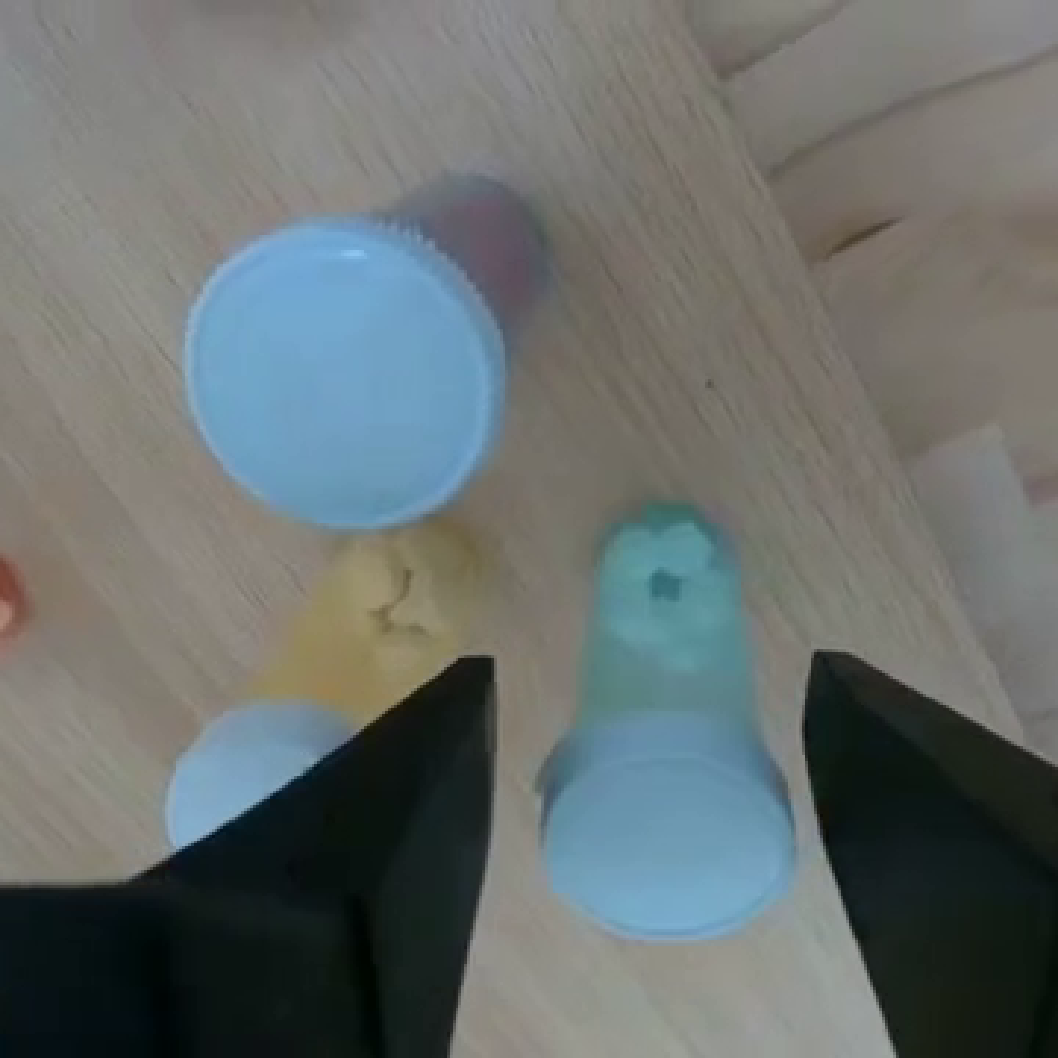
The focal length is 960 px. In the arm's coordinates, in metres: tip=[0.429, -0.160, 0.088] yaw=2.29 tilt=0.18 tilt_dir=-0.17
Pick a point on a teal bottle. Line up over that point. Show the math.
Teal bottle: pixel (662, 730)
Spot straight below the gripper: (659, 691)
Error right in the picture ≈ 0.000 m
Error up in the picture ≈ 0.004 m
Picture right, in the arm's axes = (cos(yaw), sin(yaw)) = (cos(2.29), sin(2.29)) = (-0.659, 0.752)
Picture up, in the arm's axes = (-sin(yaw), cos(yaw)) = (-0.752, -0.659)
Move = error right × picture right + error up × picture up = 0.000 × (-0.659, 0.752) + 0.004 × (-0.752, -0.659) = (-0.003, -0.003) m
New position = tip + move = (0.429, -0.160) + (-0.003, -0.003) = (0.426, -0.163) m
Length of the move = √((-0.003)² + (-0.003)²) = 0.004 m
Lined up before moving (within 0.02 m)? 0.004 < 0.02, so yes
